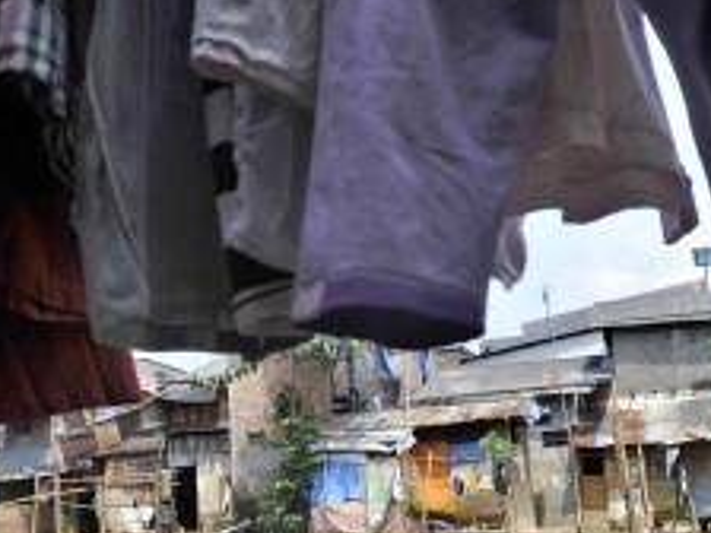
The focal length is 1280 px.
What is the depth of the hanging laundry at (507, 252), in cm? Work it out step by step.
Endpoints: (518, 216), (505, 289)
Actual size ≈ 12.4 cm
Size in pixels = √((518 - 505)² + (289 - 216)²) = 74 px
Distance = focal length · actual size / size in pixels = 1280 · 12.4 / 74 = 214.5 cm
